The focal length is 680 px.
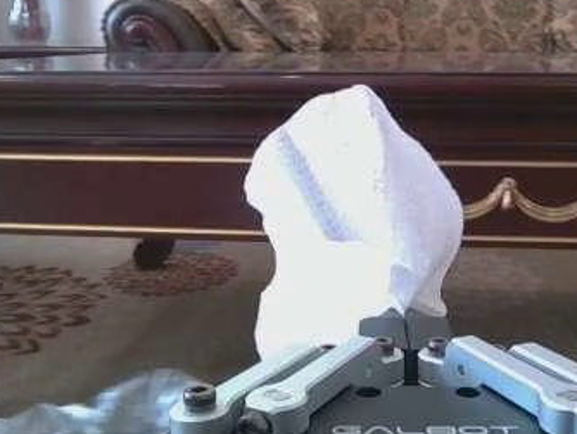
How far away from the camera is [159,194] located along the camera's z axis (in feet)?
2.822

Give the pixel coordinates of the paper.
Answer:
(344, 206)

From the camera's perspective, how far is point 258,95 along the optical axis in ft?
2.556

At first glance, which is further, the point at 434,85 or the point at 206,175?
the point at 206,175

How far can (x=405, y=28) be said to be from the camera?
2.406m

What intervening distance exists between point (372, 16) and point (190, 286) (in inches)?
52.08

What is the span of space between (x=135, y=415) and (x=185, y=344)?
925 millimetres

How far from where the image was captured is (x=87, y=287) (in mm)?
1565

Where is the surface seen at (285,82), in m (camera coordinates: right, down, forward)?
(-0.002, -0.152, 0.763)

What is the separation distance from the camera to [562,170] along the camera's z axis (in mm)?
748

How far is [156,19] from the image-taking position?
6.552 feet

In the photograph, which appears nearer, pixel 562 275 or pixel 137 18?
pixel 562 275

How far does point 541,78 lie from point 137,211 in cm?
51.1

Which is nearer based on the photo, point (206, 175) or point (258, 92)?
point (258, 92)

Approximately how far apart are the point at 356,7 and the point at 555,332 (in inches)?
60.65

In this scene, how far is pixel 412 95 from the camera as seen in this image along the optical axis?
2.435 feet

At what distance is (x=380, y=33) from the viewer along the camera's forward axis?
7.877 feet

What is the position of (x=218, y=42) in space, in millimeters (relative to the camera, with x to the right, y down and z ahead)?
(-207, -527, 2049)
